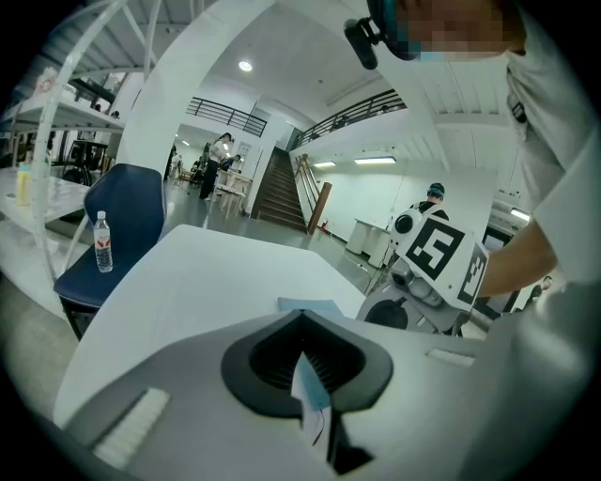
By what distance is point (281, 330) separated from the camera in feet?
0.250

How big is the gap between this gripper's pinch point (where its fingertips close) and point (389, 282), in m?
0.131

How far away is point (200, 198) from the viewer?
2.705m

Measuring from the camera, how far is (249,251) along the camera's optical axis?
0.453 m

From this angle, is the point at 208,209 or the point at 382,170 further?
the point at 382,170

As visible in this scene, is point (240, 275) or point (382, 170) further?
point (382, 170)

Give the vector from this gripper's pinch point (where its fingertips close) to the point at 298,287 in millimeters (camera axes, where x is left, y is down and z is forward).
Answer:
(17, 71, 250)

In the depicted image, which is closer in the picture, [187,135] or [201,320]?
[201,320]

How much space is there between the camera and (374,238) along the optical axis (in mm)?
3014

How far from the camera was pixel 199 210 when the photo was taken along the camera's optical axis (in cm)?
205.5

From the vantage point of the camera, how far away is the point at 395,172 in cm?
279.2

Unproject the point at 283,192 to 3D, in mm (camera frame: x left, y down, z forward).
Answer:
(494, -1279, 3696)

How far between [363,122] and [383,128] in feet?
1.729

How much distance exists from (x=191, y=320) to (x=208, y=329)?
0.094 feet

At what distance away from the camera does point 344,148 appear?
134.33 inches

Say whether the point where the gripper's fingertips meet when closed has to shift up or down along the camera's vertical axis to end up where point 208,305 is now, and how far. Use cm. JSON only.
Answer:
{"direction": "down", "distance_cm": 5.7}

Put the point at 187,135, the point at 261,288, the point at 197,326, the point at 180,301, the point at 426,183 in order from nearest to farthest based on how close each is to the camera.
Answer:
the point at 197,326, the point at 180,301, the point at 261,288, the point at 426,183, the point at 187,135

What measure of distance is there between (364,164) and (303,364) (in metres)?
4.360

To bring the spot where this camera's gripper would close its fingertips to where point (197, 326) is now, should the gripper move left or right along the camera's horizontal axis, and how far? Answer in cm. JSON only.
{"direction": "left", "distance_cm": 15.5}

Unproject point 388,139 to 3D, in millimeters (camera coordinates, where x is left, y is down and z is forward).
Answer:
(-1759, -2031, 2260)

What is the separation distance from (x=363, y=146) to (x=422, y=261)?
3.886 meters

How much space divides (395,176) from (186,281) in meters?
3.859

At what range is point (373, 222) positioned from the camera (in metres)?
3.131

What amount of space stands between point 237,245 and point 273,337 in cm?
44.0

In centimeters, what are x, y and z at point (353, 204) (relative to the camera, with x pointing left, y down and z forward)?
(-139.9, -94.6, 362.8)

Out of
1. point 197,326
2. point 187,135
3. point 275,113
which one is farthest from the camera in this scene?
point 275,113

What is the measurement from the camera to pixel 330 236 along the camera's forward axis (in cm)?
396.1
